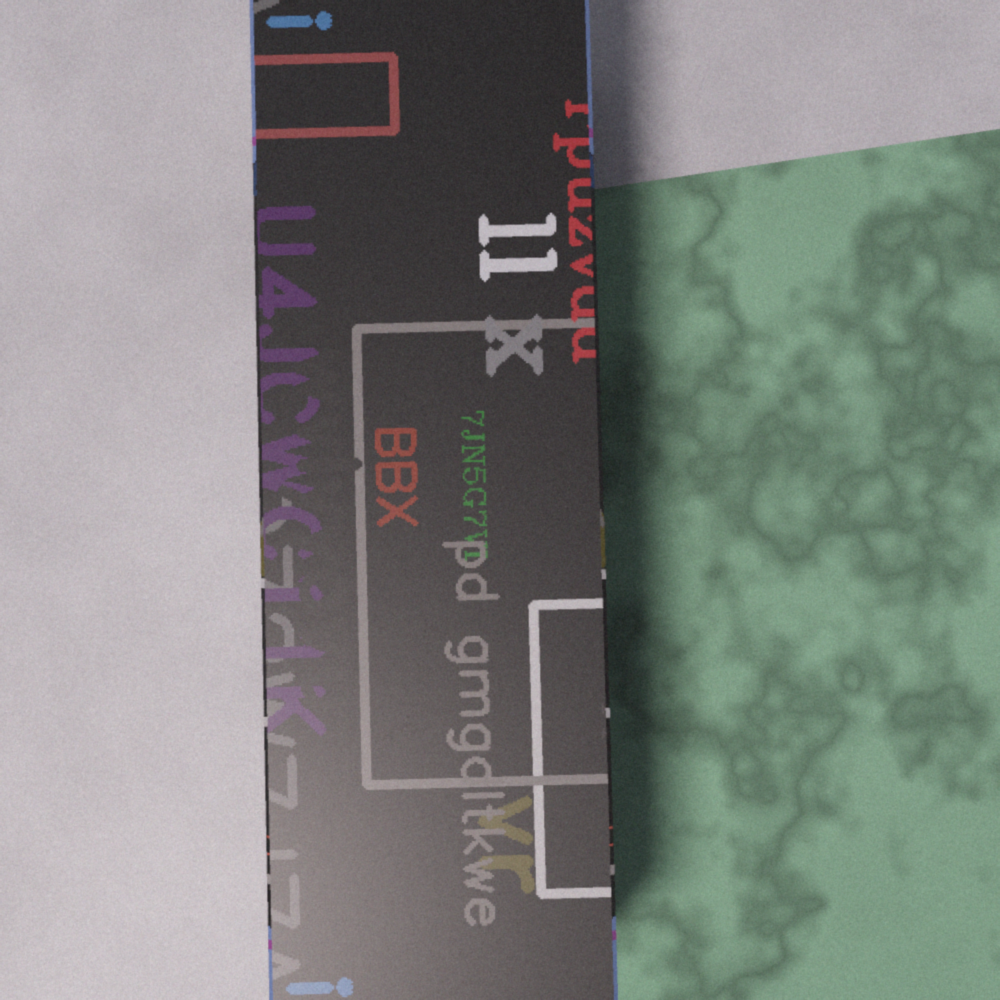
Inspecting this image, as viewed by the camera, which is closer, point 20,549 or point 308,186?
point 308,186

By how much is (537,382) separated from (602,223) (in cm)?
8.7

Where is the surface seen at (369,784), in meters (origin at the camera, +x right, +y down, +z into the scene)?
(-0.024, 0.053, 0.345)

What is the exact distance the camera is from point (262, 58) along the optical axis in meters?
0.352

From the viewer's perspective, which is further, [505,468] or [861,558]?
[861,558]

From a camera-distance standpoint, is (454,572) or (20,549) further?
(20,549)

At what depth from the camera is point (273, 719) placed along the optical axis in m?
0.346

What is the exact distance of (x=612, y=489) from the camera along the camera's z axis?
420mm

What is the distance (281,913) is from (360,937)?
0.015m

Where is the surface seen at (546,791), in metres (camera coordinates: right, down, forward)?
(0.009, 0.055, 0.345)

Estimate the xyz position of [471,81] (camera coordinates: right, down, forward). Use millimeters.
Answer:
(-5, -80, 352)

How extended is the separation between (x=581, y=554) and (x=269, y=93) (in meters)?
0.106

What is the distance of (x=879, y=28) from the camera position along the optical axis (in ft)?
1.398

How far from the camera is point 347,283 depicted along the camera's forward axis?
35.0cm

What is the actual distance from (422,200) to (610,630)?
11.7 cm

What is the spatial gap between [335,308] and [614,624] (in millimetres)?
110

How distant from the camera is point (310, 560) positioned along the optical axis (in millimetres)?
347

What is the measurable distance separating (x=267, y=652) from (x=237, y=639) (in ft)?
0.243

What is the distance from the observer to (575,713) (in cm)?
34.6

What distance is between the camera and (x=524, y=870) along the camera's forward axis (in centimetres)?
34.5

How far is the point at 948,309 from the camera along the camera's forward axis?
1.387ft
